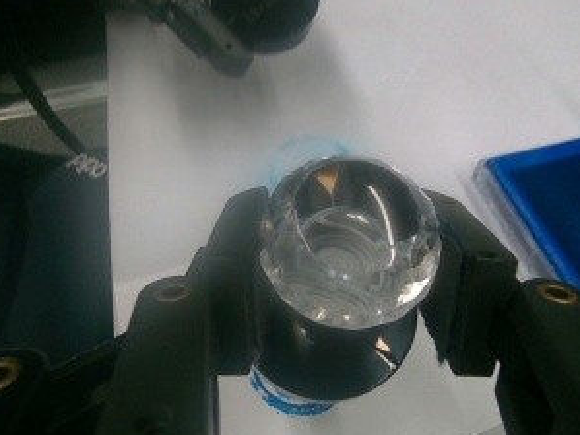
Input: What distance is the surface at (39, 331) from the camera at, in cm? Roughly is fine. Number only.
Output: 20
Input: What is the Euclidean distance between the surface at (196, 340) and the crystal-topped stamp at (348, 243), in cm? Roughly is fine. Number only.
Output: 4
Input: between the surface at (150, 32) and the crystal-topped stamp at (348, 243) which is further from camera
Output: surface at (150, 32)
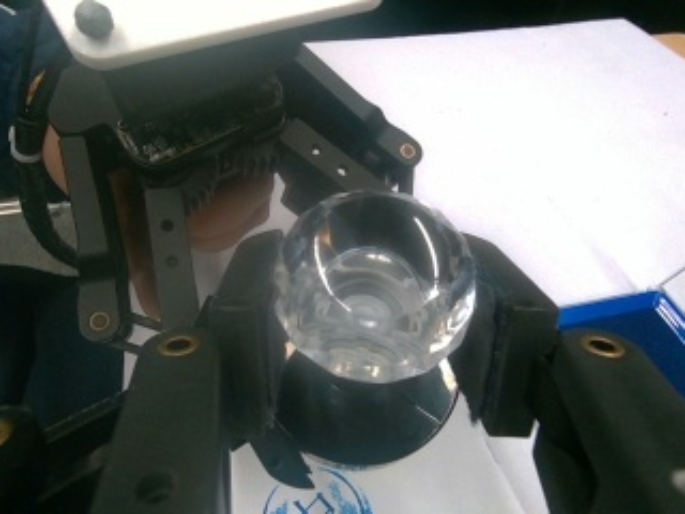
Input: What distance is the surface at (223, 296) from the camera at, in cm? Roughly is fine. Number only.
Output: 8
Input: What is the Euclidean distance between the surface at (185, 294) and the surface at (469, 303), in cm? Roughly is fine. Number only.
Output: 9
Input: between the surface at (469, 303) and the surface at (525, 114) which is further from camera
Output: surface at (525, 114)
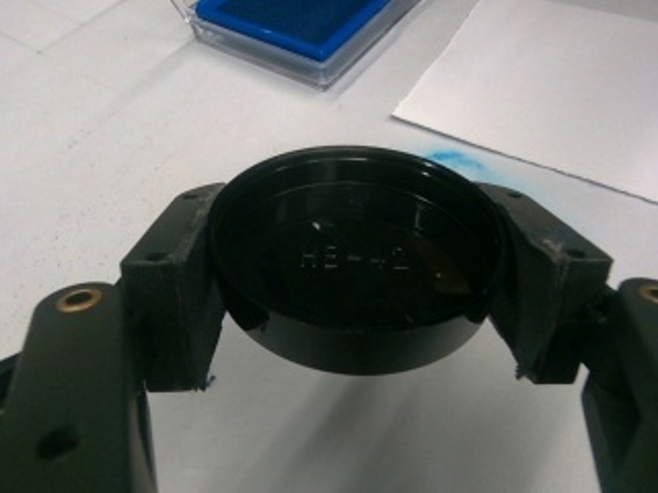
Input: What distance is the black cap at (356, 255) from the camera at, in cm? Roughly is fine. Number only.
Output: 10
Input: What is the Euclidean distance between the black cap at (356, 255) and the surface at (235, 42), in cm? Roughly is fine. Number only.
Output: 16
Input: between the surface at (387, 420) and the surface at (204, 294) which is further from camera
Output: surface at (387, 420)
